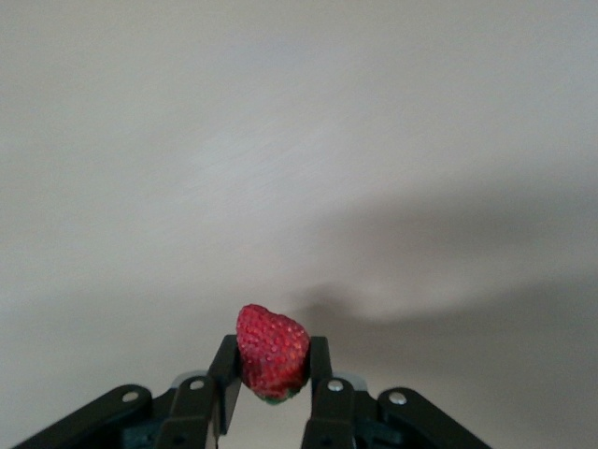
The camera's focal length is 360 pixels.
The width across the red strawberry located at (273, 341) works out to 2.6 cm.
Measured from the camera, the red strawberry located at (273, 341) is 13.9 cm away.
